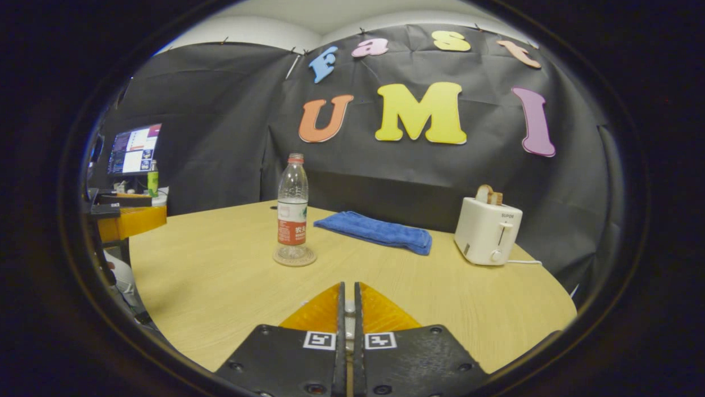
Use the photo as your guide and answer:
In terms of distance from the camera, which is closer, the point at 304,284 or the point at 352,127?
the point at 304,284

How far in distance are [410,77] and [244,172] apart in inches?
41.02

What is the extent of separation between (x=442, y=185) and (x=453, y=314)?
19.19 inches

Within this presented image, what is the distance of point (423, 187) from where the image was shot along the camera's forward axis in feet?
2.000

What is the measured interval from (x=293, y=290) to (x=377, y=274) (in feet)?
0.538

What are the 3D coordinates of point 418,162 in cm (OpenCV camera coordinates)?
(24.0, -15.1, 61.3)

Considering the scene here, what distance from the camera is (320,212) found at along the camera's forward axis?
2.508 ft

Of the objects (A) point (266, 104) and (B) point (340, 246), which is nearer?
(B) point (340, 246)

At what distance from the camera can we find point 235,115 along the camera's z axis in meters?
0.811

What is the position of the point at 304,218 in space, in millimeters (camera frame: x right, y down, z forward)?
(-92, 45, 340)

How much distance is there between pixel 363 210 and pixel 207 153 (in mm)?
939

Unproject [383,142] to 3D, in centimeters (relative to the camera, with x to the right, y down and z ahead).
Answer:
(12.3, -25.3, 67.9)

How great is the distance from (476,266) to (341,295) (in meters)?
0.400

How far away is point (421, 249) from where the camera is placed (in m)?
0.425

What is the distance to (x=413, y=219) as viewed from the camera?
646 millimetres

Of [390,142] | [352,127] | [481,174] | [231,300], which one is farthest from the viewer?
[352,127]

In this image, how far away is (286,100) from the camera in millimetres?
934

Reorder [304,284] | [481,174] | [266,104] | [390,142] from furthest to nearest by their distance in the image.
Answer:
[266,104]
[390,142]
[481,174]
[304,284]

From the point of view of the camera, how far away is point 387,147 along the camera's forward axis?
2.204ft

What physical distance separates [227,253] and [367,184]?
1.852 ft

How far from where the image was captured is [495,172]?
0.458 m

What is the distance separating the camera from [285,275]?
28.0cm

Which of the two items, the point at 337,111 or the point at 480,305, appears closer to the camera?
the point at 480,305
